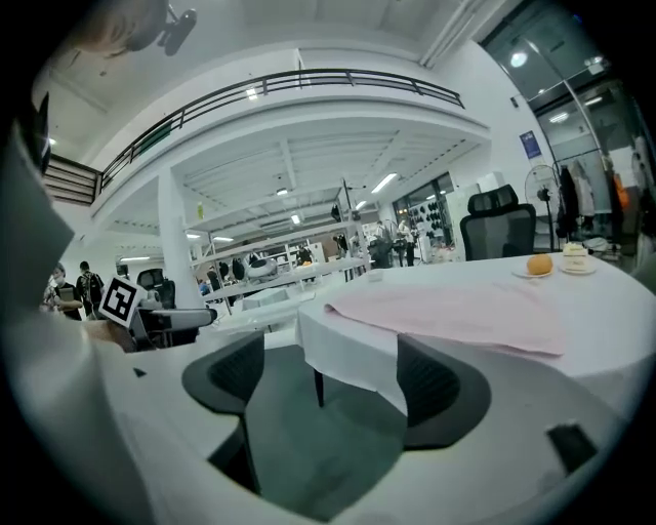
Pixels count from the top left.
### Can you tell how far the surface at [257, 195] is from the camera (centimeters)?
356.4 centimeters.

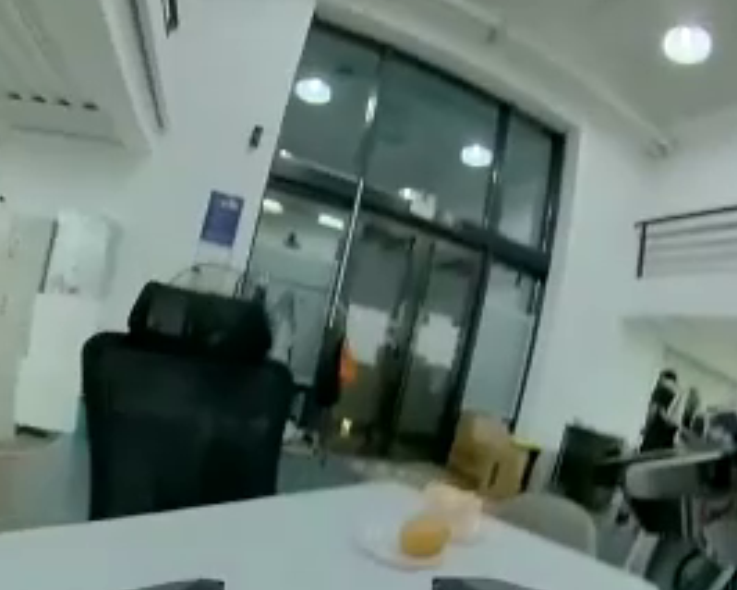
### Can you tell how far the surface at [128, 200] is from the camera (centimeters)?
335.5 centimeters.

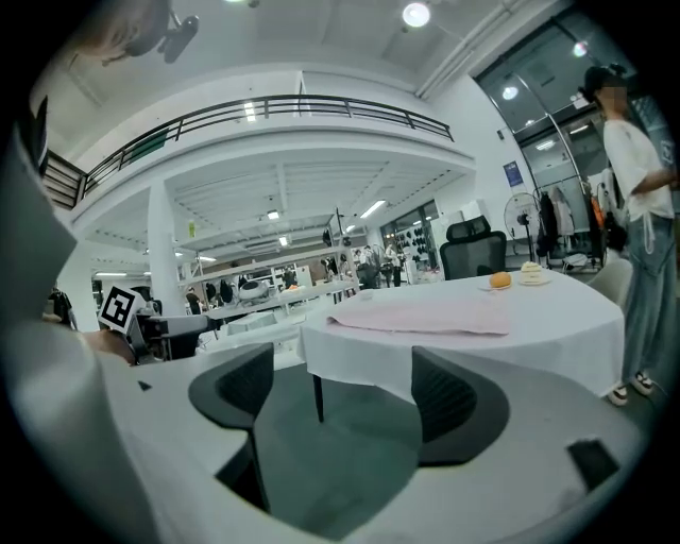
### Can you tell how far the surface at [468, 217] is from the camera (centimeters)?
293.3 centimeters.

